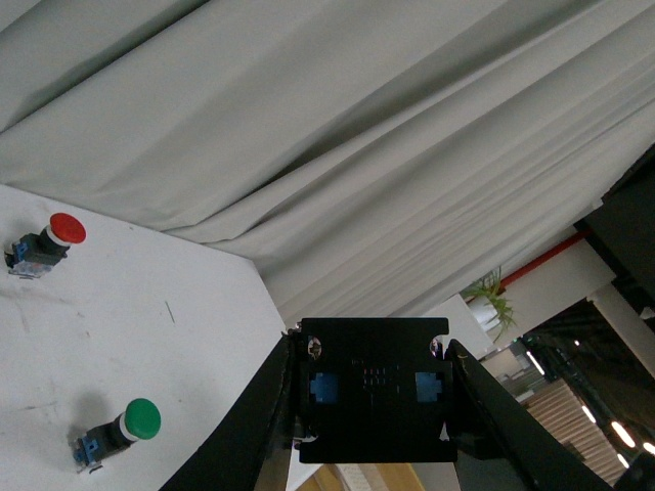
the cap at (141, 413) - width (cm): 3.2
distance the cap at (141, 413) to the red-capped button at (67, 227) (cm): 20.5
